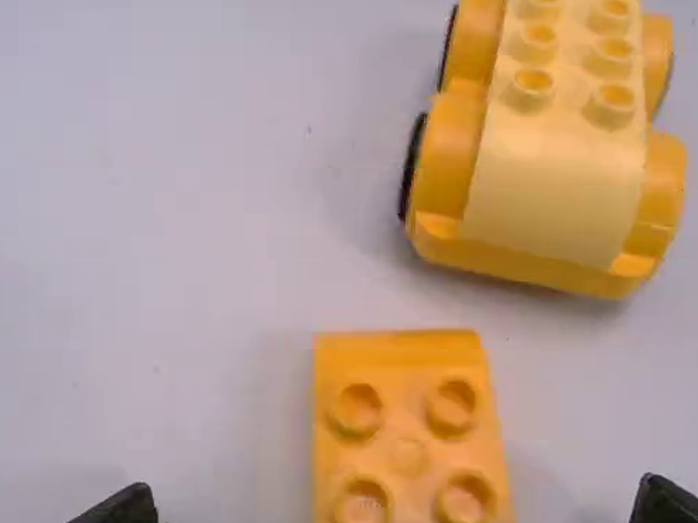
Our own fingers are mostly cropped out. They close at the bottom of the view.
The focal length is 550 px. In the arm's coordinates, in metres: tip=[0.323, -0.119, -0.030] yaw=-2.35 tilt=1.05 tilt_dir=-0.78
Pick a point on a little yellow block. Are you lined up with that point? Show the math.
Little yellow block: pixel (416, 489)
Spot straight below the gripper: (395, 509)
Offset right in the picture: about 0.003 m
Offset up in the picture: about 0.000 m
Picture right, in the arm's axes = (cos(yaw), sin(yaw)) = (cos(-2.35), sin(-2.35)) = (-0.703, -0.711)
Picture up, in the arm's axes = (-sin(yaw), cos(yaw)) = (0.711, -0.703)
Move = offset right * picture right + offset up * picture up = 0.003 * (-0.703, -0.711) + 0.000 * (0.711, -0.703) = (-0.002, -0.002) m
New position = tip + move = (0.323, -0.119) + (-0.002, -0.002) = (0.321, -0.121) m
Length of the move = sqrt((-0.002)^2 + (-0.002)^2) = 0.003 m
Lined up (within 0.02 m)? 0.003 < 0.02, so yes
